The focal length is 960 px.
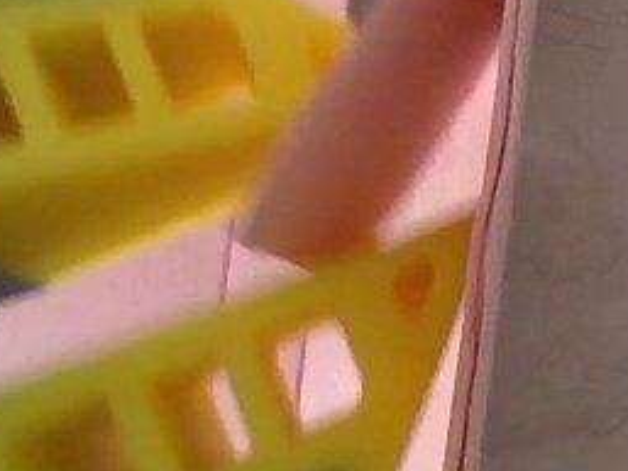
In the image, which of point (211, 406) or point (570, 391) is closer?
point (211, 406)

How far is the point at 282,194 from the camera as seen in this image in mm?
107

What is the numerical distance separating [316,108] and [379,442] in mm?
36

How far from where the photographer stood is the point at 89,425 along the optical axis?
0.09 metres

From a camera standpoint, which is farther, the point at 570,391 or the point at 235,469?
the point at 570,391

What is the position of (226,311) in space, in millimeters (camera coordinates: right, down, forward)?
(-8, 7, 94)

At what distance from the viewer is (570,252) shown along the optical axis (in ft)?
0.65

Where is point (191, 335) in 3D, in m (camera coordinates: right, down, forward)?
(-0.011, 0.009, 0.093)

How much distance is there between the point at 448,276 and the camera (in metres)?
0.10

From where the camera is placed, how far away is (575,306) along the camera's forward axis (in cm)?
19.5

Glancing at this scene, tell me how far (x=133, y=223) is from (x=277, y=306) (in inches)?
1.13

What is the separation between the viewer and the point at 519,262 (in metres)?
0.20

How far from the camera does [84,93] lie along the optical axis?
0.338 ft

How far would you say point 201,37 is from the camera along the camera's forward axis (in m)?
0.11

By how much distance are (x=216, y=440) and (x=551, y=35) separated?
14.4 centimetres

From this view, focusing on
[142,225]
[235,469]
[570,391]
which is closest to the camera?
[235,469]

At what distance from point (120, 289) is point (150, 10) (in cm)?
19.4

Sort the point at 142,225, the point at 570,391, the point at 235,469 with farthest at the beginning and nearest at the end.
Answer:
1. the point at 570,391
2. the point at 142,225
3. the point at 235,469

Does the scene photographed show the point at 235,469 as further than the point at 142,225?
No

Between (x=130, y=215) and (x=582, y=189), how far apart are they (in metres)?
0.11

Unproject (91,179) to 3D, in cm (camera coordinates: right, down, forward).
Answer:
(-2.2, -0.6, 9.7)

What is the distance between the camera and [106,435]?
0.303 ft

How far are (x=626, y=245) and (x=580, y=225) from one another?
0.01 m
